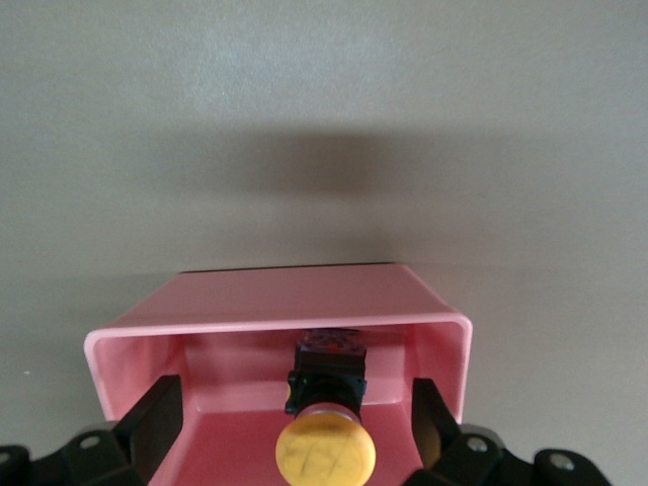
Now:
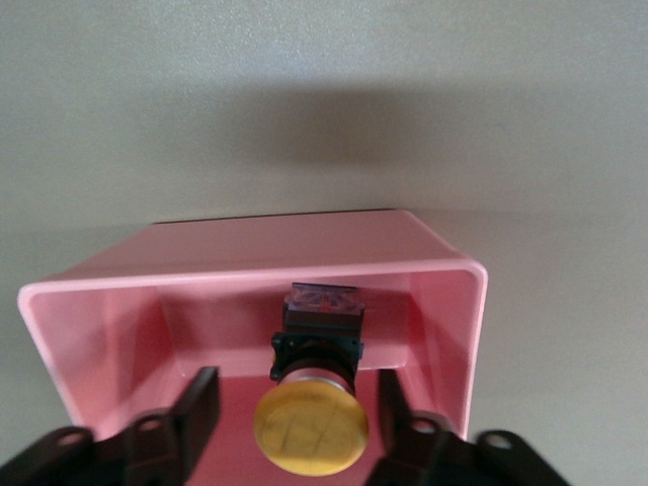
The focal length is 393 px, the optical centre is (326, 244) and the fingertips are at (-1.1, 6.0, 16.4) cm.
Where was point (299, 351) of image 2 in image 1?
[311, 388]
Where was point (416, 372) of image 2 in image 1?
[411, 406]
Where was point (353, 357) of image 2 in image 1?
[358, 393]
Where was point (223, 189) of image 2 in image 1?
[239, 241]
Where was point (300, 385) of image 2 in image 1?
[316, 417]
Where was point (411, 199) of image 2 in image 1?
[407, 254]
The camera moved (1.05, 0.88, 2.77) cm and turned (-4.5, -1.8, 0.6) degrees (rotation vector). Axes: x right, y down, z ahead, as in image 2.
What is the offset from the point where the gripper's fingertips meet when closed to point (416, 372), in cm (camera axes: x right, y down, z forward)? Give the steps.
Same point in image 1: (411, 406)
Lens distortion: small
Without the rotation = (411, 406) rotated by (4.5, 1.8, -0.6) degrees = (423, 371)
Parallax in x = 423 - 416 = 7 px, too small to triangulate
Estimated depth: about 20.1 cm
Right of the camera = (x - centre x) * depth / focal length = (416 - 326) * 20.1 / 393 = 4.6 cm
Down from the camera = (y - centre y) * depth / focal length = (372 - 244) * 20.1 / 393 = 6.5 cm
From the fingertips = (right, down, depth) - fingertips = (4.6, 6.5, 20.1) - (-1.1, 6.0, 16.4) = (5.7, 0.5, 3.7) cm
Would the fingertips close on that exact spot? no
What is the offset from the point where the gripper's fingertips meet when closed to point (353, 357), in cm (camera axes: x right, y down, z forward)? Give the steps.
Same point in image 1: (358, 393)
Lens distortion: small
Without the rotation = (358, 393) rotated by (4.5, 1.8, -0.6) degrees = (371, 359)
Parallax in x = 371 - 353 = 18 px
Pixels from centre = 371 - 326 = 45 px
Depth = (focal length * move right - pixels from centre * move ahead) / parallax = (393 * 1.05 - 45 * 2.77) / 18 = (412.65 - 124.65) / 18 = 288 / 18 = 16.0 cm
Right of the camera = (x - centre x) * depth / focal length = (353 - 326) * 16.0 / 393 = 1.1 cm
Down from the camera = (y - centre y) * depth / focal length = (357 - 244) * 16.0 / 393 = 4.6 cm
From the fingertips = (right, down, depth) - fingertips = (1.1, 4.6, 16.0) - (-1.1, 6.0, 16.4) = (2.2, -1.4, -0.4) cm
Would the fingertips close on that exact spot? maybe
